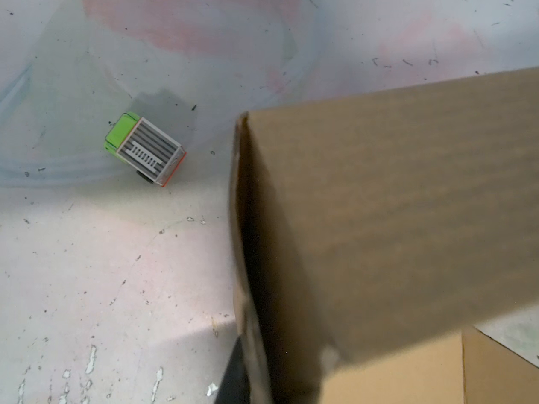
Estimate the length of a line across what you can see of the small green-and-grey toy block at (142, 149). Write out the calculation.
Actual span: about 2.6 cm
Endpoints: (131, 165), (158, 129)
Span in pixels = sqrt((158 - 131)^2 + (165 - 129)^2) = 45 px
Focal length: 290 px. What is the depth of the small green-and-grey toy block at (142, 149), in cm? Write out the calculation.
Depth = focal length * actual span / span in pixels = 290 * 2.6 / 45 = 16.8 cm
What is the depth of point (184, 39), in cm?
22.2
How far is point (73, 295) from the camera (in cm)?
19.4
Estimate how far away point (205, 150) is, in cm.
21.7
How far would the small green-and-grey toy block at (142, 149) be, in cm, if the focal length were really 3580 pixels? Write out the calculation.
Depth = focal length * actual span / span in pixels = 3580 * 2.6 / 45 = 206.8 cm
